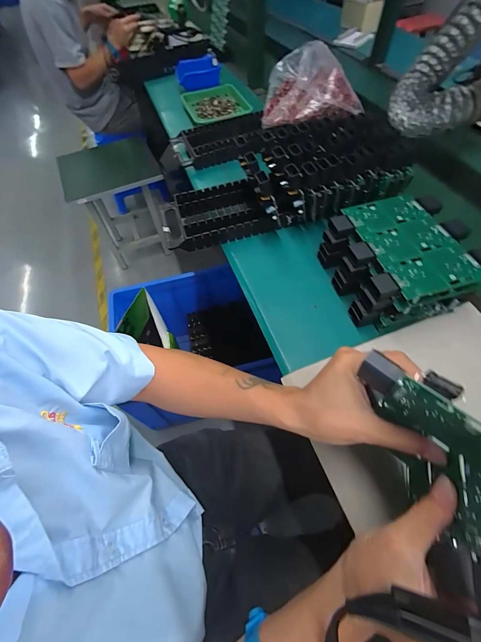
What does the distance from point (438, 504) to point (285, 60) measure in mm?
885

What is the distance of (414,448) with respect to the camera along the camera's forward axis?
23.1cm

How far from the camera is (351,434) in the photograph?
0.25m

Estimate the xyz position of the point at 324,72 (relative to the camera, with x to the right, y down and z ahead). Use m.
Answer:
(0.197, -0.577, 0.660)

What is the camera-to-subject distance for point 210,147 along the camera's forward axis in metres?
0.67

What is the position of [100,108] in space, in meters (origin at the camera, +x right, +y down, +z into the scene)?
(-0.698, -1.056, 1.413)

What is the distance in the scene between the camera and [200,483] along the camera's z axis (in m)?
0.49

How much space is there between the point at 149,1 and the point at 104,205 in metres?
1.13

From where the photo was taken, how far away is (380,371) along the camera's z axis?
8.28 inches

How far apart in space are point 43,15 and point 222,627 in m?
1.83

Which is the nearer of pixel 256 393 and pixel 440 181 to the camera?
pixel 256 393

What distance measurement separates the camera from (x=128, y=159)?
1.22 m

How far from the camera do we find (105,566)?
260mm

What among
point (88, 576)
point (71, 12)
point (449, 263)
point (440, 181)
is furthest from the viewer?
point (71, 12)

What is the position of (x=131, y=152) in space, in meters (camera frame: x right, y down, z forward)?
(-0.482, -0.746, 1.254)

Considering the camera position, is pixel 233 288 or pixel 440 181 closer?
pixel 440 181

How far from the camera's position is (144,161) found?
1.19 metres

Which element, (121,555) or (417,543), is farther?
(121,555)

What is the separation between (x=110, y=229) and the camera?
5.076ft

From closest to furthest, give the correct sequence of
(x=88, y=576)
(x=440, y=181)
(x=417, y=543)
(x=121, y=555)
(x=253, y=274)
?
(x=417, y=543) < (x=88, y=576) < (x=121, y=555) < (x=253, y=274) < (x=440, y=181)

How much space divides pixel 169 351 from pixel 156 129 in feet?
5.23

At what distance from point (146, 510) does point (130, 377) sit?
0.513 ft

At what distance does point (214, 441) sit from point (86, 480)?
315mm
